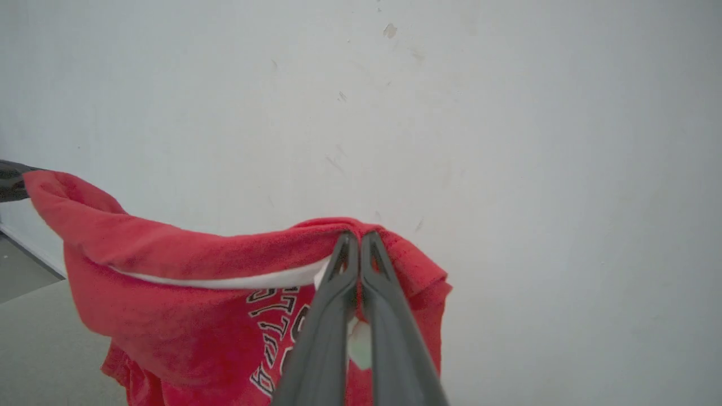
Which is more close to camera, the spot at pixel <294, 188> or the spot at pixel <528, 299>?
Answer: The spot at pixel <528, 299>.
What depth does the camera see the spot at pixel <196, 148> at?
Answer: About 21.0 inches.
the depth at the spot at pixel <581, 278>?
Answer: About 12.7 inches.
